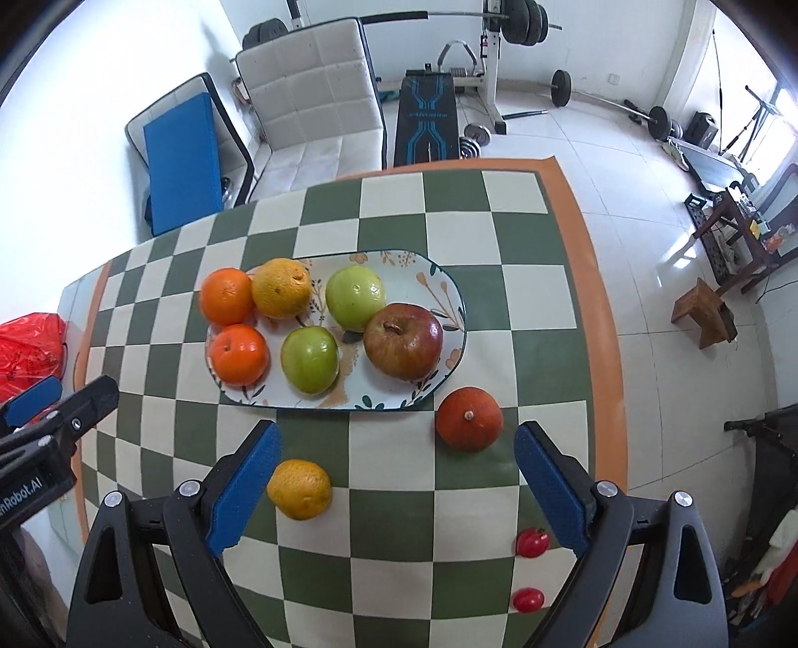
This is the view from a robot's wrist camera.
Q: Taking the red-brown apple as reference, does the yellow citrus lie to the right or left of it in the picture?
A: left
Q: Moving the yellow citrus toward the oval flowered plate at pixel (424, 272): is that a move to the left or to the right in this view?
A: right
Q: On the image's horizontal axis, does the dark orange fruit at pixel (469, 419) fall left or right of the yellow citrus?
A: right
